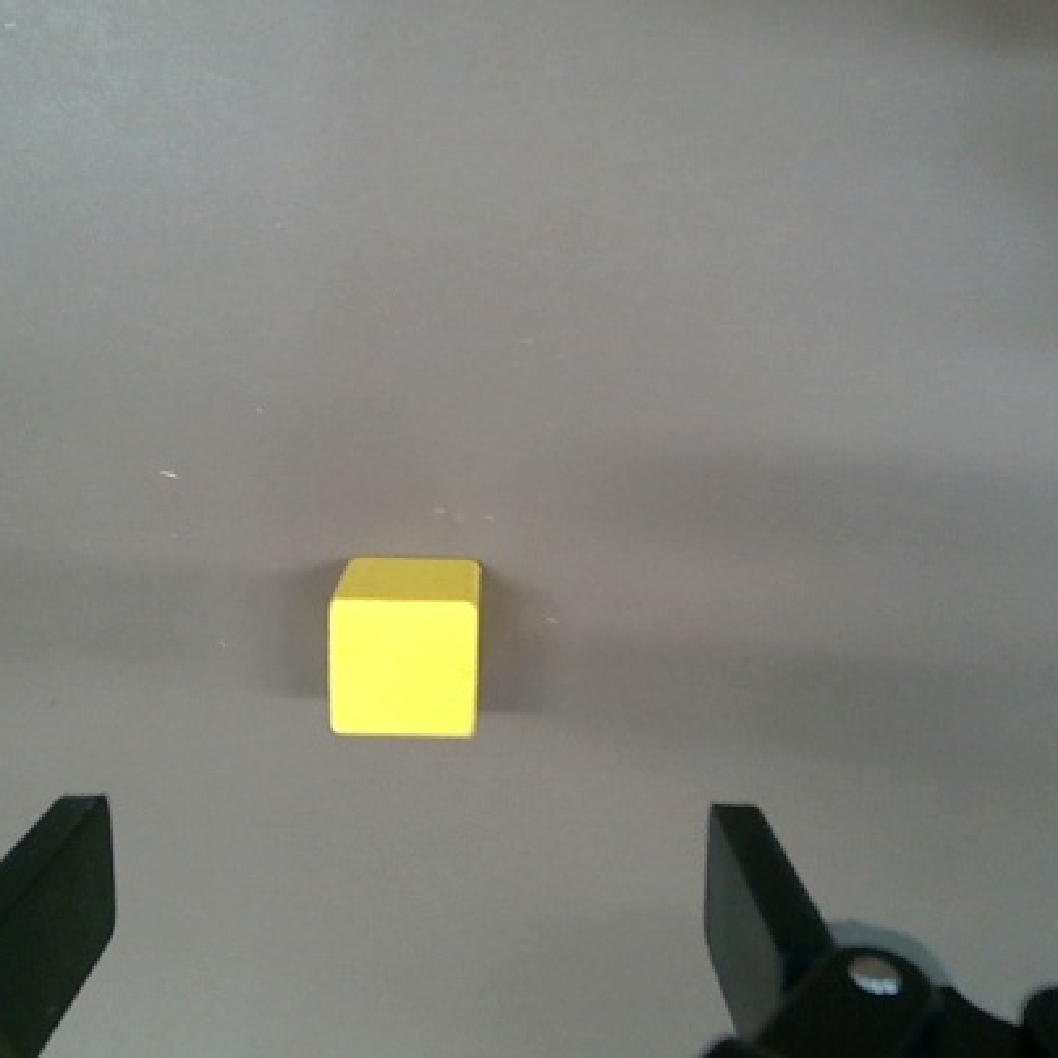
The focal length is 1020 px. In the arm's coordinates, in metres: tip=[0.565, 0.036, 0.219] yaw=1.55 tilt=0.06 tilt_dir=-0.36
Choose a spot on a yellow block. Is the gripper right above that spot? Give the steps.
Yellow block: at (401, 611)
Going straight down, the gripper lands at: (463, 515)
Offset right in the picture: about -0.019 m
Offset up in the picture: about -0.021 m
Picture right, in the arm's axes = (cos(yaw), sin(yaw)) = (cos(1.55), sin(1.55)) = (0.021, 1.000)
Picture up, in the arm's axes = (-sin(yaw), cos(yaw)) = (-1.000, 0.021)
Move = offset right * picture right + offset up * picture up = -0.019 * (0.021, 1.000) + (-0.021) * (-1.000, 0.021) = (0.021, -0.019) m
New position = tip + move = (0.565, 0.036) + (0.021, -0.019) = (0.586, 0.017) m
Length of the move = sqrt(0.021^2 + (-0.019)^2) = 0.028 m
Lined up (within 0.02 m)? 0.028 >= 0.02, so no
